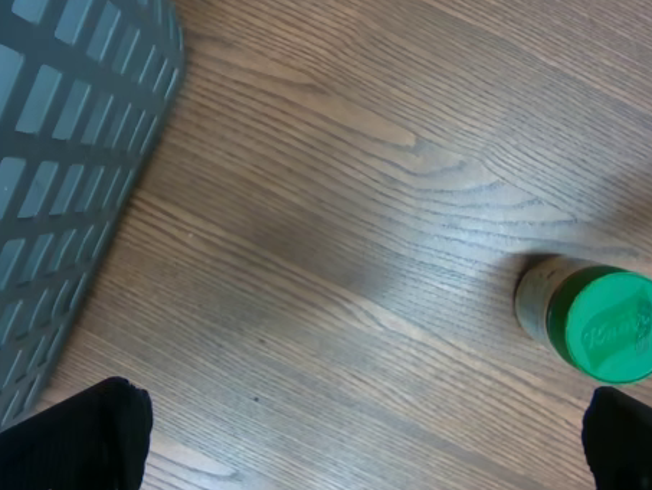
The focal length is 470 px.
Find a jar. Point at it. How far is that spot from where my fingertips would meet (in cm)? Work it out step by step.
Where the fingertips would meet: pixel (357, 407), depth ≈ 9.5 cm
Jar: pixel (595, 310), depth ≈ 26.2 cm
Forward = object depth - fingertip depth = 26.2 - 9.5 = 16.7 cm
Right of the fingertips ≈ 13.2 cm
Down from the fingertips ≈ 0.5 cm
Straight-line distance = sqrt(forward^2 + right^2 + down^2) = sqrt(16.7^2 + 13.2^2 + 0.5^2) = 21.3 cm
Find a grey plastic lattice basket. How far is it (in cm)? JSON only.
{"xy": [41, 61], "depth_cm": 16.6}
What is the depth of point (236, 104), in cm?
33.4
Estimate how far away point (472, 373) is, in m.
0.35
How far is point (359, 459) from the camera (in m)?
0.35
